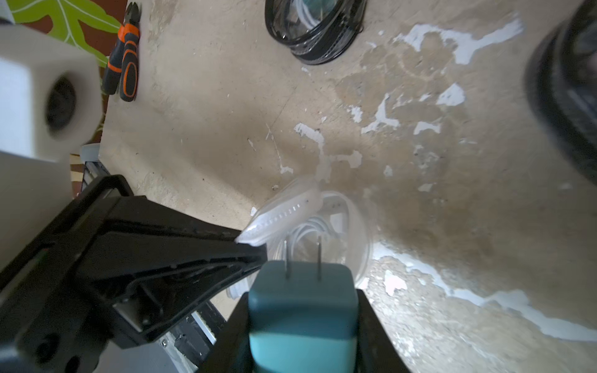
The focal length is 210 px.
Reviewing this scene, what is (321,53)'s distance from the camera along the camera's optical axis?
17.3 centimetres

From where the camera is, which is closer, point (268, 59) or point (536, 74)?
point (536, 74)

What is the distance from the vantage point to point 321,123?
0.188 meters

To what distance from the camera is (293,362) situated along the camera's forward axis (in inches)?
3.06

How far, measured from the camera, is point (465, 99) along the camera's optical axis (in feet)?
0.447

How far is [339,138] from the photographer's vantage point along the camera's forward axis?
17.9 centimetres

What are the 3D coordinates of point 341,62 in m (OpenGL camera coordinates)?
(0.038, 0.099, -0.179)

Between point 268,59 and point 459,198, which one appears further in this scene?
point 268,59

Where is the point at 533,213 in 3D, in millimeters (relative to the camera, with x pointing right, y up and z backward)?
(136, -15, -120)

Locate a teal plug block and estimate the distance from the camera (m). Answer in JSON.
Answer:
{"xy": [300, 322], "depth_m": 0.076}

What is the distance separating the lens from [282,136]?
8.23 inches

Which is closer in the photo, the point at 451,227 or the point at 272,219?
the point at 272,219

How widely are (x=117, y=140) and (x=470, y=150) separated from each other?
1.795ft

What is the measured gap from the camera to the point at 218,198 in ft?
0.842

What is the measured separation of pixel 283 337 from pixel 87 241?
0.310 feet

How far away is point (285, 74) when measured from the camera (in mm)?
209

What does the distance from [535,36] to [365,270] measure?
17.2 centimetres

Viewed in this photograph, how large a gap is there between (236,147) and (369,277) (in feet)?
0.602
